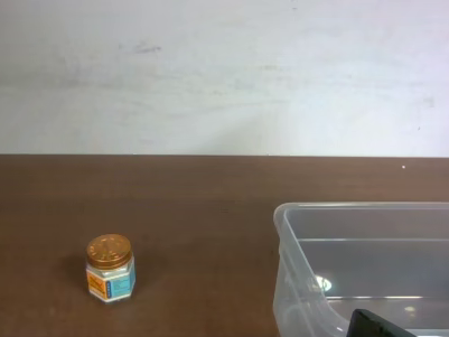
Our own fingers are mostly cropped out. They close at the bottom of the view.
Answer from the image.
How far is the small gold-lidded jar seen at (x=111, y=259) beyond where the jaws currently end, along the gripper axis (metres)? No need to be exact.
0.19 metres
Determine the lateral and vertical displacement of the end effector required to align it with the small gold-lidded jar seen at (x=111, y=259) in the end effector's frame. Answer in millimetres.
left by 55 millimetres, then down by 112 millimetres
